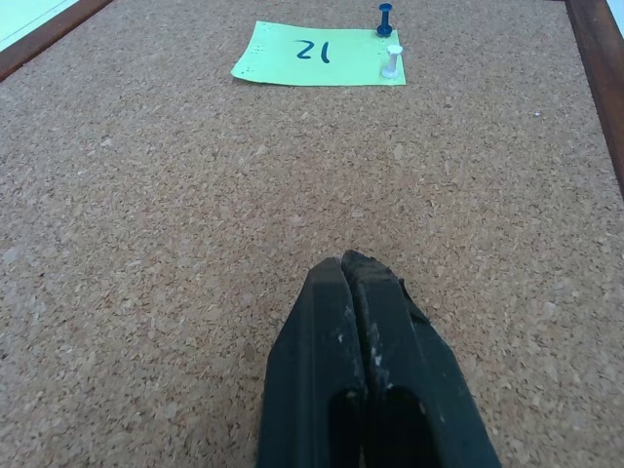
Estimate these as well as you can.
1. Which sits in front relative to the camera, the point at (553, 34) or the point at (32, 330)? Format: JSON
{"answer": "point at (32, 330)"}
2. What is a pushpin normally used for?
It is used to fasten paper or other light items to a board.
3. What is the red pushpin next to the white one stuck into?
The pin is blue, not red; it's at the note's edge.
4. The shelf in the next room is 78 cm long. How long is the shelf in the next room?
78 cm
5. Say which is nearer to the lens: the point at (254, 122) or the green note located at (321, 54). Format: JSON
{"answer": "point at (254, 122)"}
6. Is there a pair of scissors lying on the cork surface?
No, there are no scissors on the cork surface.
